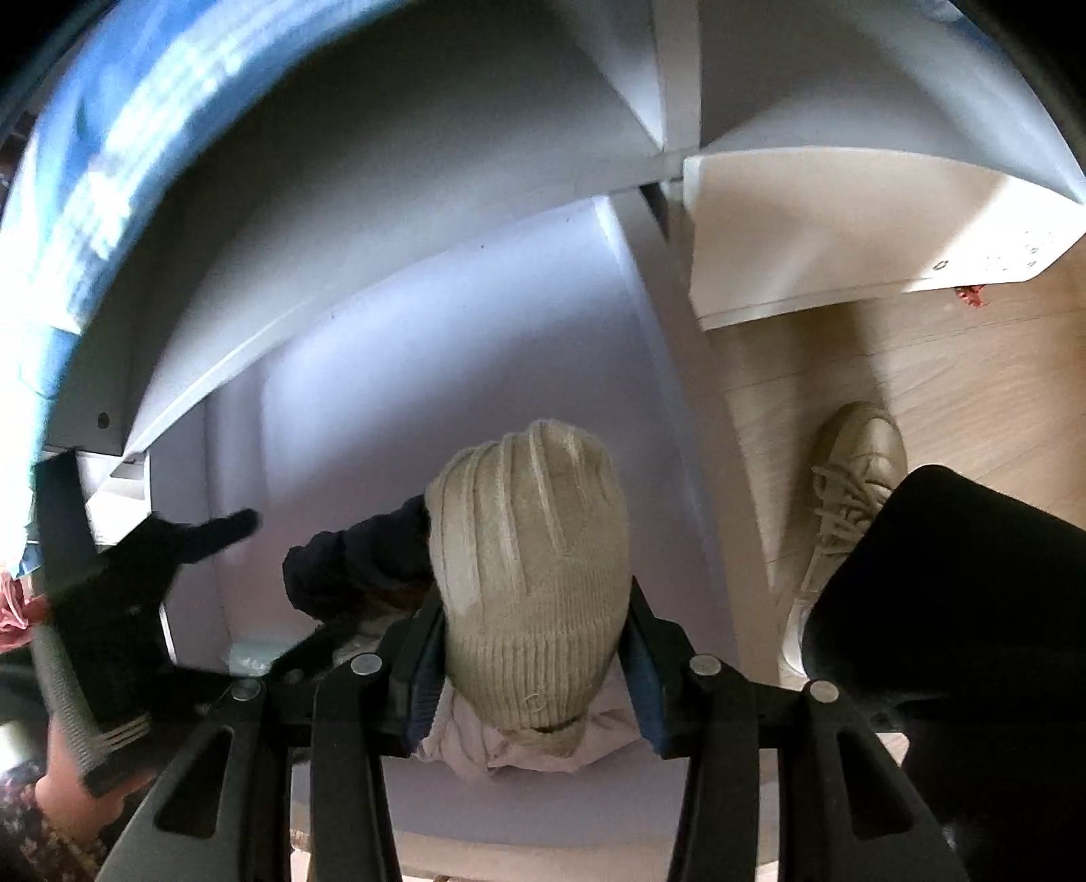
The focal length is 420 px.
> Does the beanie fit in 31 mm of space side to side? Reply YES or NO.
NO
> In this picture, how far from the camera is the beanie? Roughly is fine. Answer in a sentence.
Its depth is about 91 mm.
